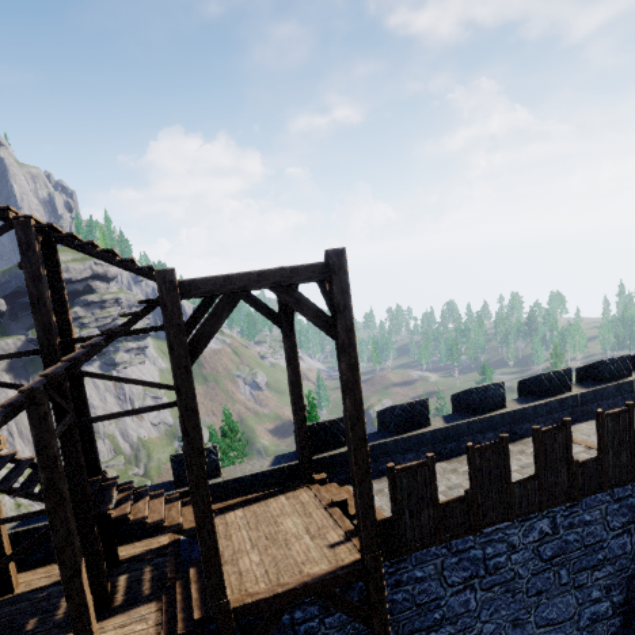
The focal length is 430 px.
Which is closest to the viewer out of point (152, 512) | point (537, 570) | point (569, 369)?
point (152, 512)

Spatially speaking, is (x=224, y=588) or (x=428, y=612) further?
(x=428, y=612)

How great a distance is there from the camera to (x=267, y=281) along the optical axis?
7.39 metres

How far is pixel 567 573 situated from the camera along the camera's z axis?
37.8 ft

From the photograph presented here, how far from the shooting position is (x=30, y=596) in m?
9.08

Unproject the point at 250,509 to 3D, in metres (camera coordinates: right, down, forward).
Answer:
(-1.77, 4.97, 10.82)

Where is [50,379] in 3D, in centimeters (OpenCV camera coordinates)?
(-434, 100, 666)

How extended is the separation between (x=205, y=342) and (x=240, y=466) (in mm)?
6979

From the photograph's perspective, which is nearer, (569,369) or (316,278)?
(316,278)

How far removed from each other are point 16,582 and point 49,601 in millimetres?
1292

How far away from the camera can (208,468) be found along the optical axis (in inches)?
472

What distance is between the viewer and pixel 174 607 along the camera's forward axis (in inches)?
326

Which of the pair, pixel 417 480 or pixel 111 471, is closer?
pixel 417 480

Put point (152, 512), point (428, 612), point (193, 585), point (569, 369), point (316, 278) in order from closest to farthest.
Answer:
point (316, 278)
point (193, 585)
point (152, 512)
point (428, 612)
point (569, 369)

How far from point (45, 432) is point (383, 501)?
8780 mm

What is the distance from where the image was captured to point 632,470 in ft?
39.4

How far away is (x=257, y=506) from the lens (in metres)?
10.9

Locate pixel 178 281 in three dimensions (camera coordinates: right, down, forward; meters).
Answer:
(-2.27, -0.57, 6.89)

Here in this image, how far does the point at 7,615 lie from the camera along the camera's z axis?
8.53m

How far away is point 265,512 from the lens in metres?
10.6

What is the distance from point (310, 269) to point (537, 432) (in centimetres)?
734

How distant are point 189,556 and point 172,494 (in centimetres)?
154

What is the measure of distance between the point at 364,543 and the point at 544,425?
1029cm
